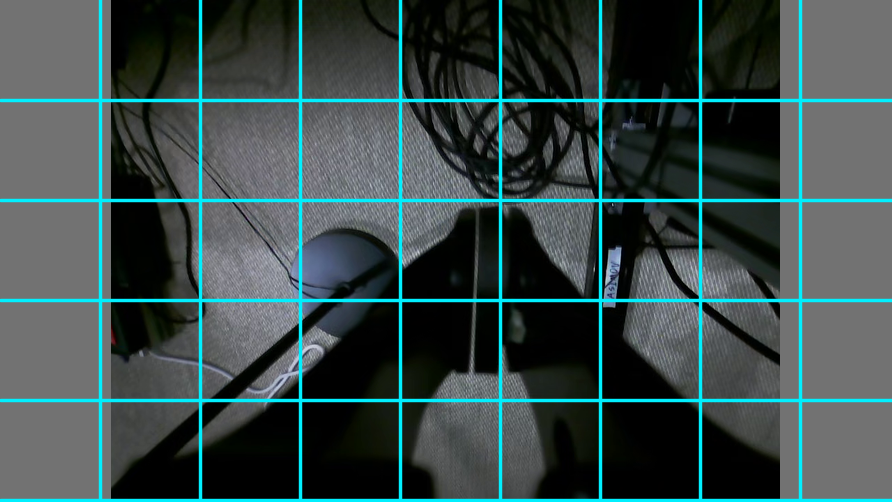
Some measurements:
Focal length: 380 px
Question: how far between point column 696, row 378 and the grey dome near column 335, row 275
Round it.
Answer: 33 in

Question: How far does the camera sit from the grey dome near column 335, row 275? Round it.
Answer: 34 in

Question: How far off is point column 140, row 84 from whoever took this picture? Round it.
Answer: 33 in

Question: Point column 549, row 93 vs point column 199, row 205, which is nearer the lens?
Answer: point column 549, row 93

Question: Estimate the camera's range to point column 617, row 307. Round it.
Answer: 29 in

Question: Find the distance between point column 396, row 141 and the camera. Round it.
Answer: 30 in

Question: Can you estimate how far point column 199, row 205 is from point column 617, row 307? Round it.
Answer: 37 in

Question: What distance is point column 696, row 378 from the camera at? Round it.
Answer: 31 in

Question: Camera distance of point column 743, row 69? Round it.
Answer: 23 in

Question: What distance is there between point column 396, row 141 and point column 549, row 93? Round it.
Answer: 12 in

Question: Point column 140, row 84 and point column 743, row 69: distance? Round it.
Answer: 46 in

